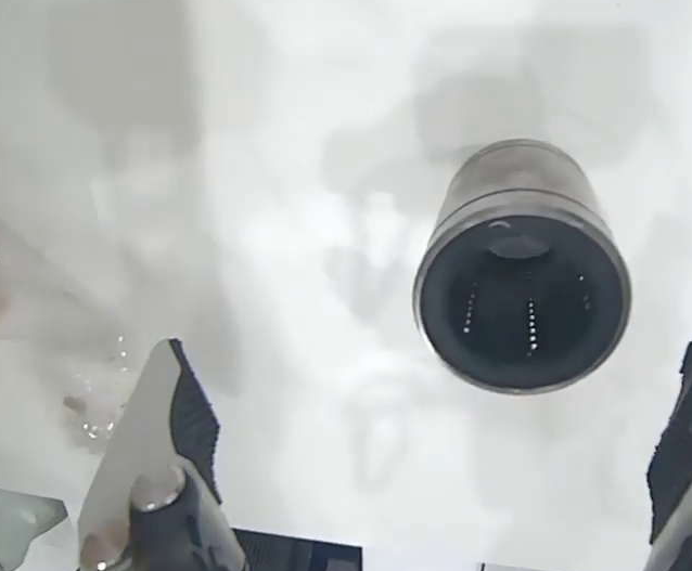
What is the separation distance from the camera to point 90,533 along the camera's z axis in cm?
8.8

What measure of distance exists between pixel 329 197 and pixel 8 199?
136mm

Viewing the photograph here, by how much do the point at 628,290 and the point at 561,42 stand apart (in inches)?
3.31

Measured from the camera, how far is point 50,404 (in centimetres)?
29.2

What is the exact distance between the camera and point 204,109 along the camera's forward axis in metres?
0.195

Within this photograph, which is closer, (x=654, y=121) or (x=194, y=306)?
(x=654, y=121)

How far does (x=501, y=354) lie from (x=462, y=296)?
18mm

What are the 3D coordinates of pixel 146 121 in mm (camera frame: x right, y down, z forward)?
(-71, -58, 203)

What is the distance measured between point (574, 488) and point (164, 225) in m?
0.213

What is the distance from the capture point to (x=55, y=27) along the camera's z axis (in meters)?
0.197

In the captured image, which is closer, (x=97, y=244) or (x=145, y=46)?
(x=145, y=46)

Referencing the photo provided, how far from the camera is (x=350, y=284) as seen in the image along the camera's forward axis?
8.26 inches

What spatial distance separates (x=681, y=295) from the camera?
17.0 cm

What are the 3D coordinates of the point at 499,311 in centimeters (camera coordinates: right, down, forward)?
(3.9, 0.7, 13.3)

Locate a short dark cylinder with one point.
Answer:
(527, 272)

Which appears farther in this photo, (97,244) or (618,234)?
(97,244)

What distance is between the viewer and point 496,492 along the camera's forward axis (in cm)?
24.1

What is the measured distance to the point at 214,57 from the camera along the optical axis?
0.606ft
